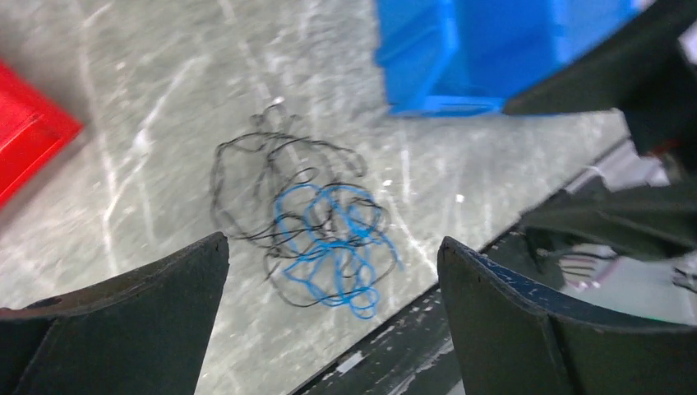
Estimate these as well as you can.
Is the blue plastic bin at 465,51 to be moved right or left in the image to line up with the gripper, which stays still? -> Left.
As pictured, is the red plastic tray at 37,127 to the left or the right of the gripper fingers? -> Left.
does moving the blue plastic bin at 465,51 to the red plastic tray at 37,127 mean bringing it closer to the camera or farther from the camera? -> Closer.
